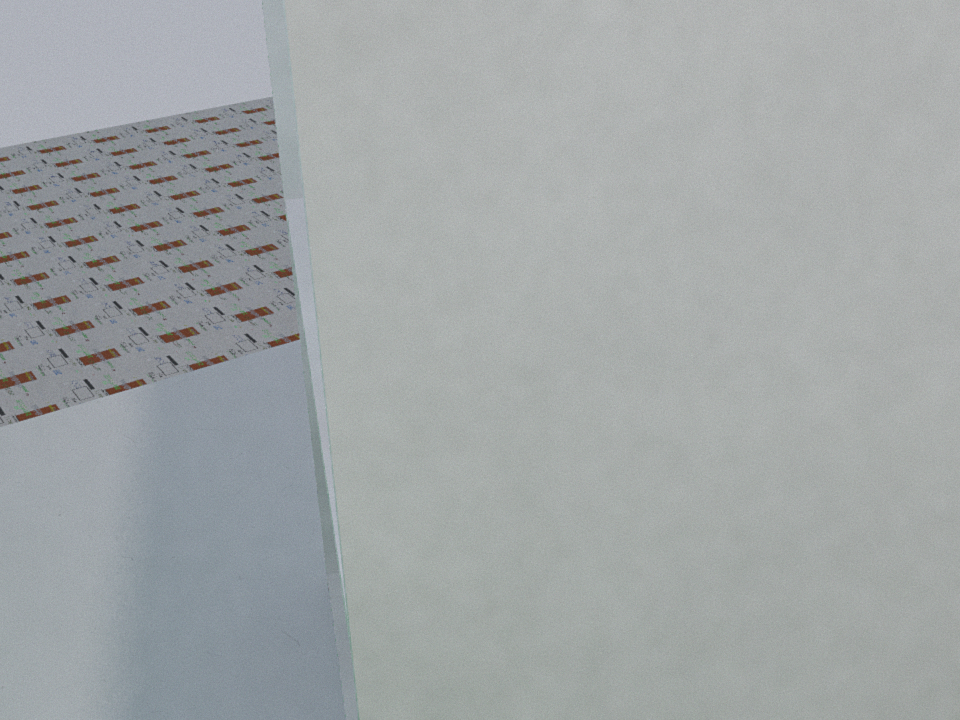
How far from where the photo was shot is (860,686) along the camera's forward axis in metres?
0.416

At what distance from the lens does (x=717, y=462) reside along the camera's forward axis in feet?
1.195

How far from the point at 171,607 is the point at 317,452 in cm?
17.0

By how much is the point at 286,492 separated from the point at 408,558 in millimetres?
709

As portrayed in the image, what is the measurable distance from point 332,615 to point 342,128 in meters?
0.642

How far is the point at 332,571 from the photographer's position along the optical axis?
919 millimetres

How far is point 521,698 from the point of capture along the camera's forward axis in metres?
0.390

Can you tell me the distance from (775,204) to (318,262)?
0.401ft

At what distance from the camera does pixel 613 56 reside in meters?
0.304

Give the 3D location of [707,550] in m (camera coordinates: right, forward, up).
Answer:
(0.069, 0.378, -0.058)

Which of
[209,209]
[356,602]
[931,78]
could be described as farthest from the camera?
[209,209]

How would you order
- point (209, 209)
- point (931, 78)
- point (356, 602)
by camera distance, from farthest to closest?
point (209, 209)
point (356, 602)
point (931, 78)

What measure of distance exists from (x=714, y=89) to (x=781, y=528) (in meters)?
0.141

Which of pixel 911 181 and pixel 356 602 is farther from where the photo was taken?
pixel 356 602

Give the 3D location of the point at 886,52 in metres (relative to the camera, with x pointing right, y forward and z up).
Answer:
(0.104, 0.317, 0.079)

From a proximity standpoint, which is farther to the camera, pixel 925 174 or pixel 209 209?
pixel 209 209

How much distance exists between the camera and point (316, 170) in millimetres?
303

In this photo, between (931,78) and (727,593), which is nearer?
(931,78)

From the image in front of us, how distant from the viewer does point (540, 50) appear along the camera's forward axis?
0.985 feet

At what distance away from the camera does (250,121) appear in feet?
15.715

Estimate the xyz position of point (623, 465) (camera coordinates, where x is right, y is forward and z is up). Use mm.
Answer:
(42, 358, -31)

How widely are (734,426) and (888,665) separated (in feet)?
0.385

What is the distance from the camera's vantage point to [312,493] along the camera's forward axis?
3.438ft
